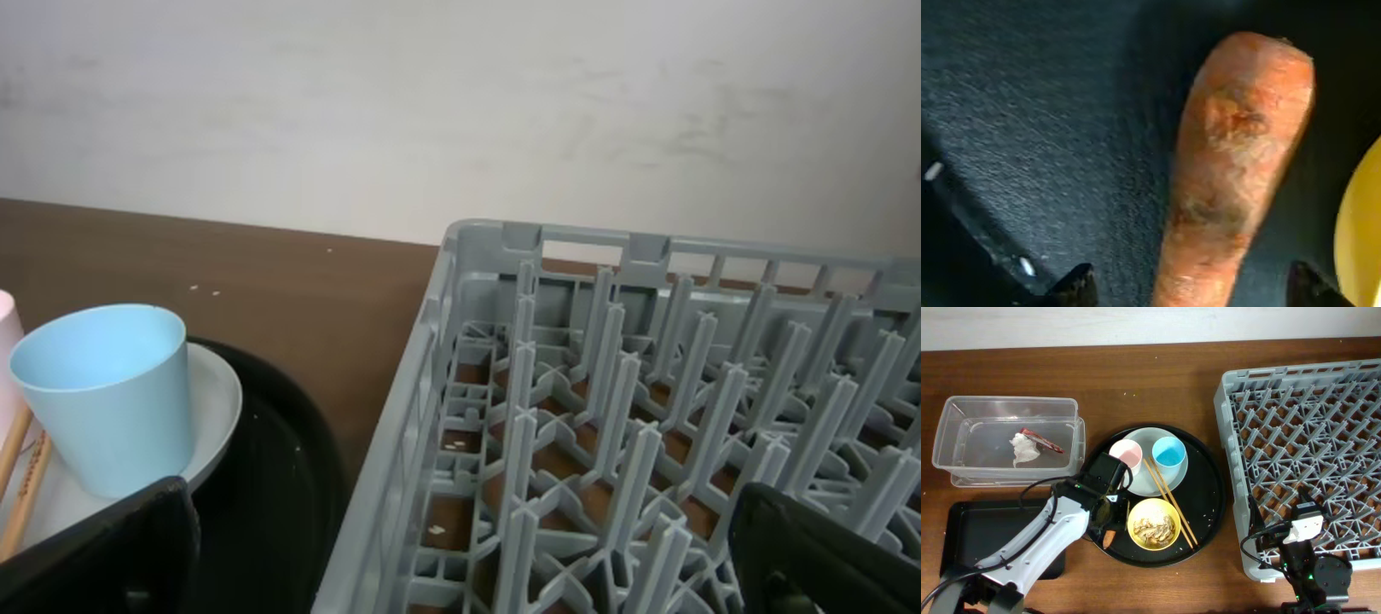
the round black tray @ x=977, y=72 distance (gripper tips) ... 80 mm
